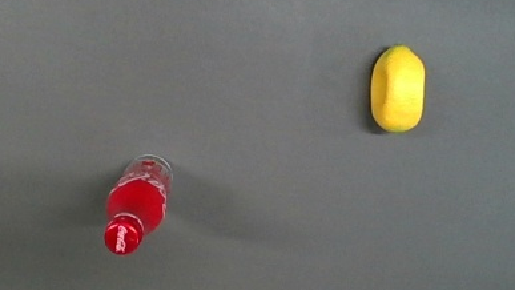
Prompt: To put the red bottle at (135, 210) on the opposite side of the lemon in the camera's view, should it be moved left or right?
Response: right

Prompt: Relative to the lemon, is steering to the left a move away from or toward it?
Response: away from

